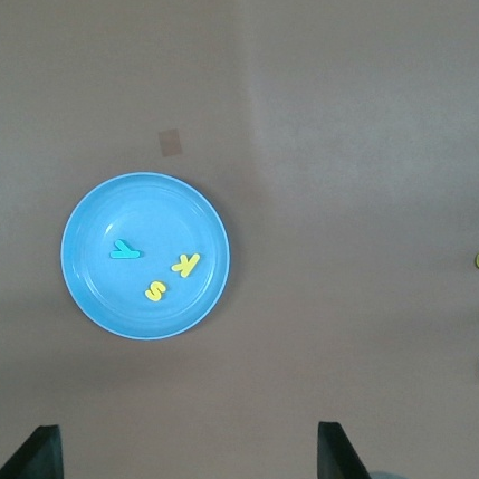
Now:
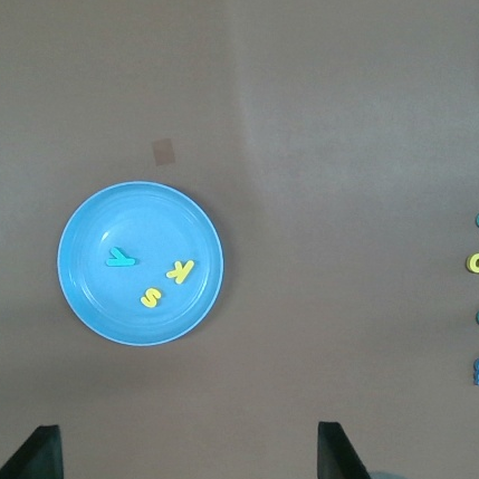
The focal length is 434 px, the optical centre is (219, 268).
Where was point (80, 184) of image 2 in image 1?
[85, 175]
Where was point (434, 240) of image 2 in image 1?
[444, 236]
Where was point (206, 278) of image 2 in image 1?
[211, 272]
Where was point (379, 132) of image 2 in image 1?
[390, 125]
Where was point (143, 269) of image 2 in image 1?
[148, 262]
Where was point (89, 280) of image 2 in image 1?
[93, 273]
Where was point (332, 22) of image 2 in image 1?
[344, 12]
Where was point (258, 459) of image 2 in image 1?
[261, 455]
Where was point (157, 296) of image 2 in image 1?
[162, 289]
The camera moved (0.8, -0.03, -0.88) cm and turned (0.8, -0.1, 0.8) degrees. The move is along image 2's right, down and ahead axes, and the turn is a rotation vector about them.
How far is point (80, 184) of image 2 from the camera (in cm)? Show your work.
Match in image 1: (85, 175)
Lens distortion: small
Without the rotation = (85, 175) rotated by (-0.8, 0.1, -0.8) degrees = (85, 183)
Shift in x = 85 − 80 = 5 px, too small to triangulate
Estimated depth ≈ 52.9 cm
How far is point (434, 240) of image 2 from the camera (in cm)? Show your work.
Match in image 1: (444, 236)
Lens distortion: small
Without the rotation = (444, 236) rotated by (-0.8, 0.1, -0.8) degrees = (444, 239)
Shift in x = 444 − 434 = 10 px
Pixels from centre = 444 − 219 = 225 px
Depth = (focal length × move right − pixels from centre × move ahead) / shift = (434 × 0.8 − 225 × (-0.88)) / 10 = (347.2 − (-198)) / 10 = 545.2 / 10 = 54.5 cm
